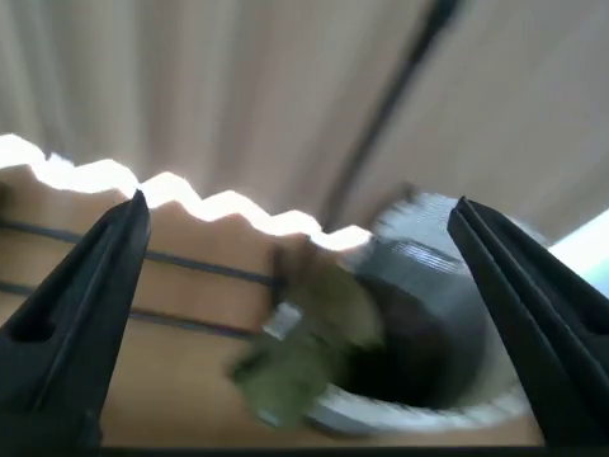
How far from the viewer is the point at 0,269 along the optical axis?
2.742 ft

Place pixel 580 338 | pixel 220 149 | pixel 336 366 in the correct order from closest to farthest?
pixel 580 338, pixel 336 366, pixel 220 149

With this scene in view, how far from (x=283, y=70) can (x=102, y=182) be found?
540 millimetres

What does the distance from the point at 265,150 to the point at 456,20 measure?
50.1cm

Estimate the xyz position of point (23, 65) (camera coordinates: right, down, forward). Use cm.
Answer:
(-58.2, -33.9, 80.8)

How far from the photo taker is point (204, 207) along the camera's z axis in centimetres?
106.8

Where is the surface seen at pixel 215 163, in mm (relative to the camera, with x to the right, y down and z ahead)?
(-235, -172, 1074)

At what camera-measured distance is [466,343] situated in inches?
34.53

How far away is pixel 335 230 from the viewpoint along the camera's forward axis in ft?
3.756

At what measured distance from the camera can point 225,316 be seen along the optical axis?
93.3 centimetres

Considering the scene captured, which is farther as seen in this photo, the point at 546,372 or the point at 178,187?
the point at 178,187

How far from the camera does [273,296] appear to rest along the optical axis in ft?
3.286

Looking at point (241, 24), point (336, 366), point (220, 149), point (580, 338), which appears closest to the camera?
point (580, 338)

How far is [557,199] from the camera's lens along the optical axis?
1.102 metres

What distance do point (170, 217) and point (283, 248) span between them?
0.297 metres

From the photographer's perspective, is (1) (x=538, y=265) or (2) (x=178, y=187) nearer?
(1) (x=538, y=265)

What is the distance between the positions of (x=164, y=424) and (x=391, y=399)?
0.508 m

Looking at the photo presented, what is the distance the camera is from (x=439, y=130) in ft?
3.202

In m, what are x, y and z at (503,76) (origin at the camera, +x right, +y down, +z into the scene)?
(0.406, -0.312, 0.874)

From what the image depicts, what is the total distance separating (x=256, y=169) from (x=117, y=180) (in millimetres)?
362

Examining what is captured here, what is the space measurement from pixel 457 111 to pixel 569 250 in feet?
1.536

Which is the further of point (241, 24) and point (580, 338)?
point (241, 24)

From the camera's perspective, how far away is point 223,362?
2.901 feet
